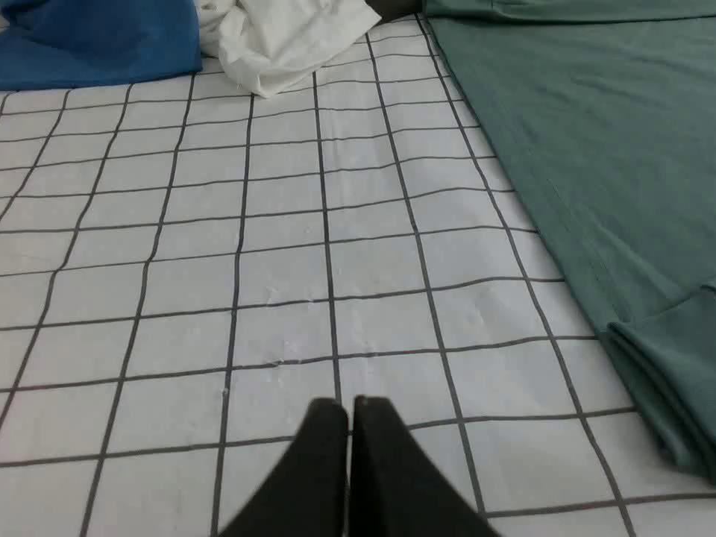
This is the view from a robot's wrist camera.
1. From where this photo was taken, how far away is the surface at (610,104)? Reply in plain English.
The surface at (610,104) lies at roughly 18.4 in from the camera.
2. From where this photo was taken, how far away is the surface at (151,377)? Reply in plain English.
The surface at (151,377) lies at roughly 11.8 in from the camera.
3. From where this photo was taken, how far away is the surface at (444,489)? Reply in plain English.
The surface at (444,489) lies at roughly 3.3 in from the camera.
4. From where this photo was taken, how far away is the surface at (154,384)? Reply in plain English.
The surface at (154,384) lies at roughly 11.7 in from the camera.
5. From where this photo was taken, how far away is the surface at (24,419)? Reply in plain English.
The surface at (24,419) lies at roughly 11.2 in from the camera.
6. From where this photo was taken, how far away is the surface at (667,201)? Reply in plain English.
The surface at (667,201) lies at roughly 15.1 in from the camera.
